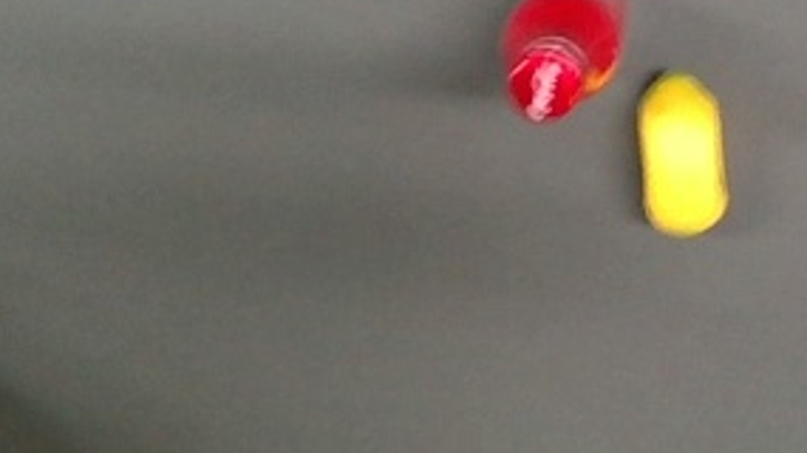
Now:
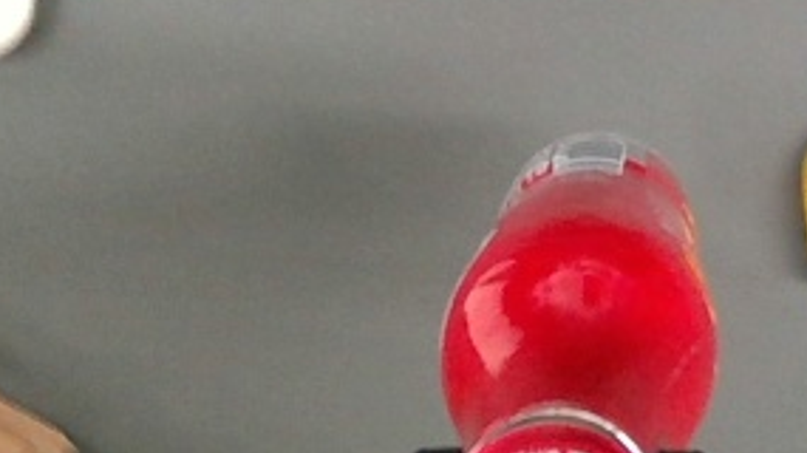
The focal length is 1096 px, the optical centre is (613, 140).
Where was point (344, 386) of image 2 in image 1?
[202, 304]
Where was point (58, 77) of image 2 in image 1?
out of view
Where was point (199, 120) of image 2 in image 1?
[68, 41]
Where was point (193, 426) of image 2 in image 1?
[60, 337]
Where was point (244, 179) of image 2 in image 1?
[110, 100]
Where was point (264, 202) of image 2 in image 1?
[128, 123]
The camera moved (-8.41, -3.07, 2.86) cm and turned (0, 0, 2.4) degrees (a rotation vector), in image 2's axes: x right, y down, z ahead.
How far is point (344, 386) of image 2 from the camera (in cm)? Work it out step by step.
Match in image 1: (202, 304)
Lens distortion: small
Without the rotation = (202, 304) rotated by (0, 0, -2.4) degrees = (209, 321)
Parallax in x = 209 - 344 = -135 px
Pixels from centre = 209 - 613 = -404 px
Depth = (focal length · move right - pixels from centre · move ahead) / parallax = (1096 · (-8.41) - (-404) · 2.86) / (-135) = (-9217.36 - (-1155.44)) / (-135) = -8061.92 / (-135) = 59.7 cm
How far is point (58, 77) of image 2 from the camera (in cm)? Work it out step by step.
Match in image 1: out of view, so can't triangulate
Depth by eye ≈ 55.2 cm
